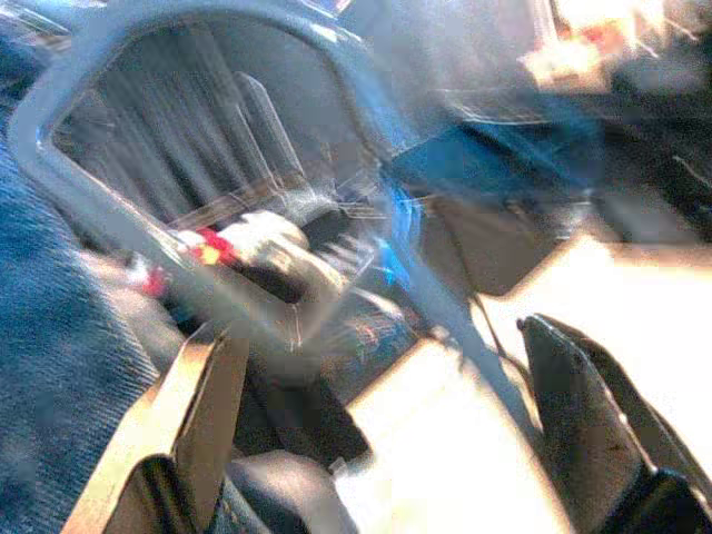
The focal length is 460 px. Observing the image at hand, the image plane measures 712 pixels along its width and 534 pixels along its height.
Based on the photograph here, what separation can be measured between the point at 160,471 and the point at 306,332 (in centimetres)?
4.0

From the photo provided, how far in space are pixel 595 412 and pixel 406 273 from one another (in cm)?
4.3

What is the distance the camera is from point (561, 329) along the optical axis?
0.094 m

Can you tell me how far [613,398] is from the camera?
7.4cm

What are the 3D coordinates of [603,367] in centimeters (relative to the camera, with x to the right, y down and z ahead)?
(4.4, 1.8, 7.9)

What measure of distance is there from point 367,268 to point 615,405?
0.053 metres

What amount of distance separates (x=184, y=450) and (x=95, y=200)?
48 mm

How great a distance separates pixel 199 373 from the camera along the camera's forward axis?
76 millimetres

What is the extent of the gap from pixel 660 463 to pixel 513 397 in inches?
1.30

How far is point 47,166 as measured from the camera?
80mm

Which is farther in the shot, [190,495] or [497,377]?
[497,377]

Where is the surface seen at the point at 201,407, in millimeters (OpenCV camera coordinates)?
(-26, 24, 74)

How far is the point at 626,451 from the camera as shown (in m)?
0.069

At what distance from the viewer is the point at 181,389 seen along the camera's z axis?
0.242ft

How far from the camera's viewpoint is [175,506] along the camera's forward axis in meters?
0.070

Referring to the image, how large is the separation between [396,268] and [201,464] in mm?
51

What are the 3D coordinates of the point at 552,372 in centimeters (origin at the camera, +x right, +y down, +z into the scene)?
(4.0, 2.2, 9.2)

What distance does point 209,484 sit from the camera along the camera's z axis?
78 mm

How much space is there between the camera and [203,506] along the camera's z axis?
7.5cm
